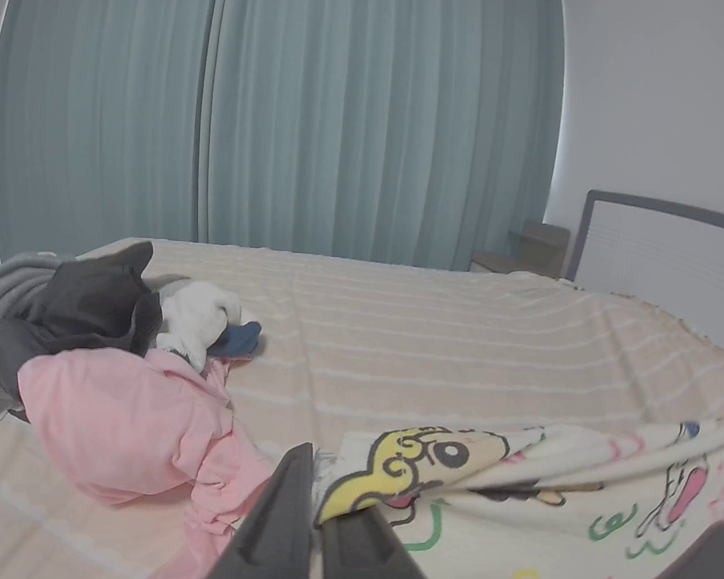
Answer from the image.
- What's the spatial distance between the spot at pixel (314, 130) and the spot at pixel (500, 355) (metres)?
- The distance is about 1.12 metres.
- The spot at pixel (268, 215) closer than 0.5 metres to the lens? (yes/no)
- no
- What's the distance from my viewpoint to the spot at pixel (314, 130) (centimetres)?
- I'd estimate 116 centimetres.
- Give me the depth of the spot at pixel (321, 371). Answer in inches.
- It's about 16 inches away.
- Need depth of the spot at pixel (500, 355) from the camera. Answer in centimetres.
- I'd estimate 53 centimetres.
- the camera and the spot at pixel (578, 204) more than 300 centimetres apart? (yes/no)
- no
